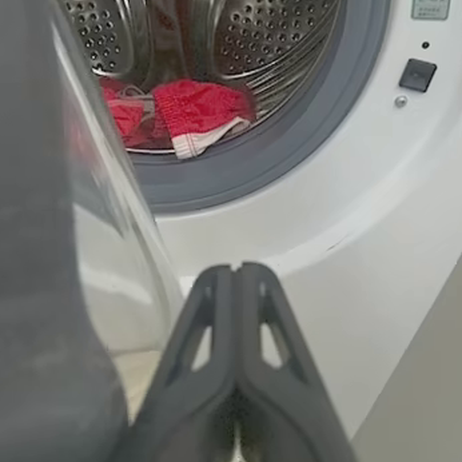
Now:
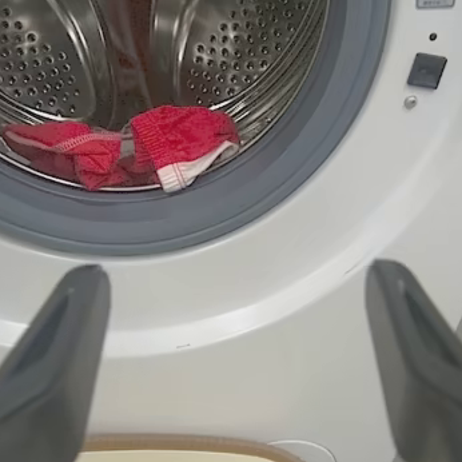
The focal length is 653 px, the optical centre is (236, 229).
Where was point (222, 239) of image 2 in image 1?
[221, 206]
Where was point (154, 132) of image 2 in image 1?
[172, 104]
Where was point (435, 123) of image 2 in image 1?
[422, 123]
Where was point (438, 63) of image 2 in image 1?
[428, 69]
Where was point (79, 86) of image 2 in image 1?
[119, 43]
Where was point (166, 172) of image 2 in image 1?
[179, 141]
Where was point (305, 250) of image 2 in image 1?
[295, 223]
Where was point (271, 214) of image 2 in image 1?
[267, 189]
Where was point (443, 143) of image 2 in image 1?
[429, 141]
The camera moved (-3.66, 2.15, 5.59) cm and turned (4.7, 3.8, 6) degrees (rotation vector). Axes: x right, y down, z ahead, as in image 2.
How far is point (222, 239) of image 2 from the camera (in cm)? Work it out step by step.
Same point in image 1: (221, 206)
Lens distortion: small
With the camera's turn undone = (221, 206) rotated by (-4.7, -3.8, -6) degrees = (178, 264)
Shift in x = 178 - 222 = -44 px
Pixels from centre = 178 - 236 = -58 px
Depth = (focal length * move right - pixels from centre * move ahead) / shift = (653 * (-3.66) - (-58) * 5.59) / (-44) = (-2389.98 - (-324.22)) / (-44) = -2065.76 / (-44) = 46.9 cm
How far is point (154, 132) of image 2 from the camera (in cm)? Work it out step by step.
Same point in image 1: (172, 104)
Lens distortion: small
With the camera's turn undone = (172, 104) rotated by (-4.7, -3.8, -6) degrees = (119, 167)
Shift in x = 119 - 154 = -35 px
Pixels from centre = 119 - 236 = -117 px
Depth = (focal length * move right - pixels from centre * move ahead) / shift = (653 * (-3.66) - (-117) * 5.59) / (-35) = (-2389.98 - (-654.03)) / (-35) = -1735.95 / (-35) = 49.6 cm
